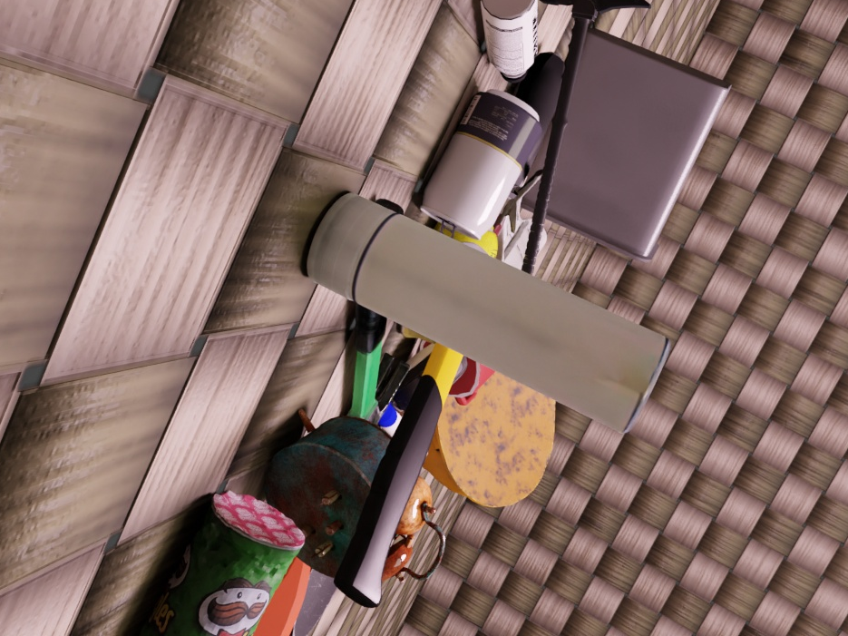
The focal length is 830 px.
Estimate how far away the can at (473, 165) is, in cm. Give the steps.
Edge pixels: (519, 98), (450, 224)
True span parallel to the image plane ≈ 12.1 cm
Span in the image = √((519 - 450)² + (224 - 98)²) = 144 px
Depth = focal length × true span / span in the image = 830 × 12.1 / 144 = 69.7 cm
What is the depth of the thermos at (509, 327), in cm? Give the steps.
Edge pixels: (317, 226), (653, 389)
True span parallel to the image plane ≈ 23.8 cm
Span in the image = √((653 - 317)² + (389 - 226)²) = 373 px
Depth = focal length × true span / span in the image = 830 × 23.8 / 373 = 53.0 cm
